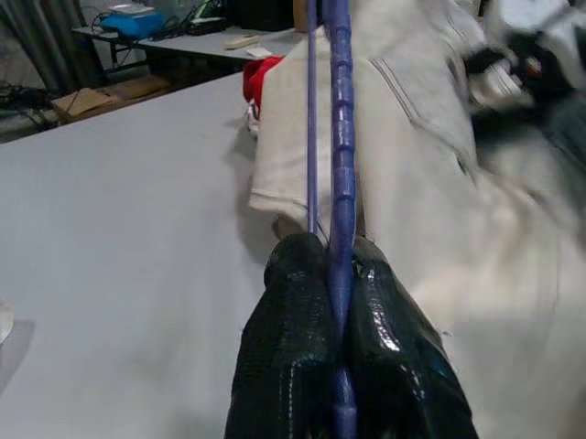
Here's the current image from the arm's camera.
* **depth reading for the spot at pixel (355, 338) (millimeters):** 62
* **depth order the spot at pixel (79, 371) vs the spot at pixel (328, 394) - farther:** spot at pixel (79, 371)
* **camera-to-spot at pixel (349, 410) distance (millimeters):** 62
